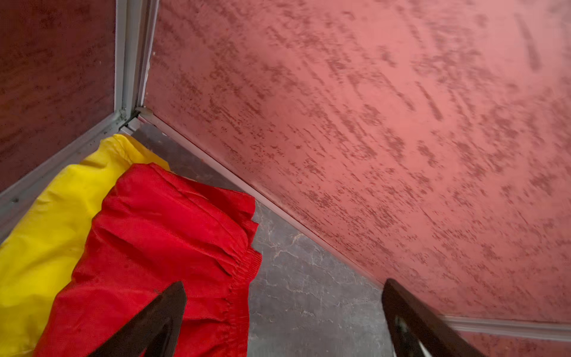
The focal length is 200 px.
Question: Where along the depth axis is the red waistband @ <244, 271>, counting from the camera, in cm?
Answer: 34.6 cm

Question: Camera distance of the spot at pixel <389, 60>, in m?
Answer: 0.244 m

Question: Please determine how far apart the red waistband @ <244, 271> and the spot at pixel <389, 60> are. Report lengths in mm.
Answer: 361 mm

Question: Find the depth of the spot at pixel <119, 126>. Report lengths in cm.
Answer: 40.2 cm

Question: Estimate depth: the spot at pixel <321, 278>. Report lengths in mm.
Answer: 536 mm

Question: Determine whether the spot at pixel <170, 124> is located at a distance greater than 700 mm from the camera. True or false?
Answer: false

